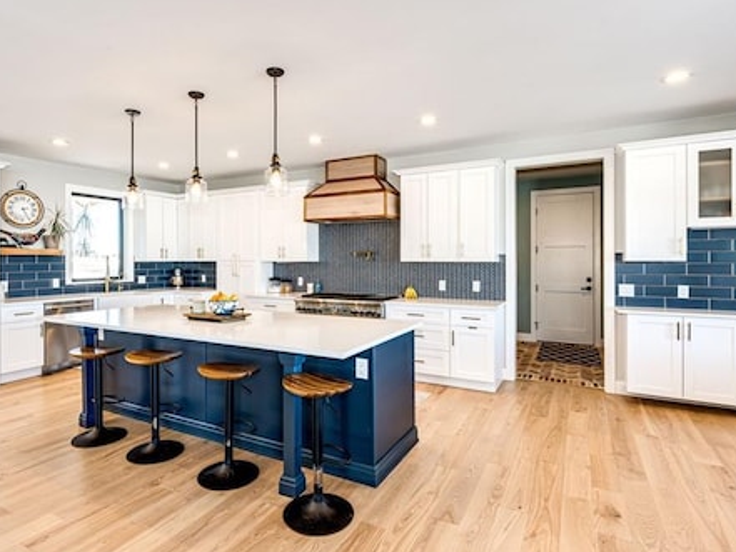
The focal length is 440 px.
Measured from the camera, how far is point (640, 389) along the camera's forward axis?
4108 millimetres

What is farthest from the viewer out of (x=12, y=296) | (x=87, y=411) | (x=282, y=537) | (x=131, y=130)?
(x=12, y=296)

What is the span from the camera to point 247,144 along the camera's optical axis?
15.0 feet

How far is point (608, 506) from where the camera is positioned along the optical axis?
2486mm

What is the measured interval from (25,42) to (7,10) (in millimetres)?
350

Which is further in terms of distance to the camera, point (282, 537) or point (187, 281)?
point (187, 281)

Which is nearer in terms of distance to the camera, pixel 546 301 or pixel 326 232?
pixel 326 232

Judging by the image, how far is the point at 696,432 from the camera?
11.6 ft

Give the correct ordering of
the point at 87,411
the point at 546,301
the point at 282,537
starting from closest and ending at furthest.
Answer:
the point at 282,537
the point at 87,411
the point at 546,301

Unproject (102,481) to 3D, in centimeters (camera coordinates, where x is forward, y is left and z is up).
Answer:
(253, 160, -122)

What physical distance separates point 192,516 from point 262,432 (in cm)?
75

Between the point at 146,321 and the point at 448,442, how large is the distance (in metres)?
2.36

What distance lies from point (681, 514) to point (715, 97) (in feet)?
9.98

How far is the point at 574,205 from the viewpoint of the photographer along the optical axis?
6.56m

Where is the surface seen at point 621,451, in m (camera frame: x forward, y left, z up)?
(3.17, -1.70, -1.18)

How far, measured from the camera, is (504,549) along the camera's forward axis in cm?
211

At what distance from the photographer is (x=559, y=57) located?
108 inches

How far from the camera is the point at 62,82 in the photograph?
2.82 metres

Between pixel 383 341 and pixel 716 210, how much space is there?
3315mm

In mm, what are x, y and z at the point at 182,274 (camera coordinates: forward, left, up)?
(6886, 3051, 39)

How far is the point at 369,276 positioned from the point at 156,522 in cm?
375

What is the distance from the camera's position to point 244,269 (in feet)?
19.7

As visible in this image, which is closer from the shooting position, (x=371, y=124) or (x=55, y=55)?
(x=55, y=55)
